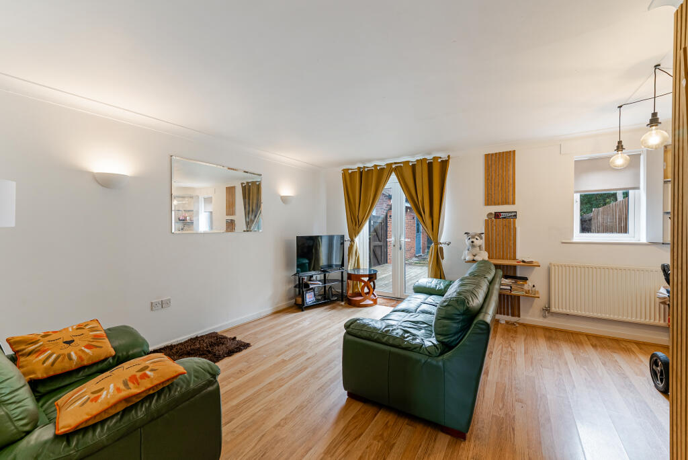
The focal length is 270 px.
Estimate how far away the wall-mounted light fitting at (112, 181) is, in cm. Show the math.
Edge pixels: (92, 174), (128, 177)
Physical size ≈ 32.4 cm
Size in pixels = √((128 − 92)² + (177 − 174)²) = 36 px
Depth = focal length × physical size ÷ size in pixels = 270 × 32.4 ÷ 36 = 243.0 cm
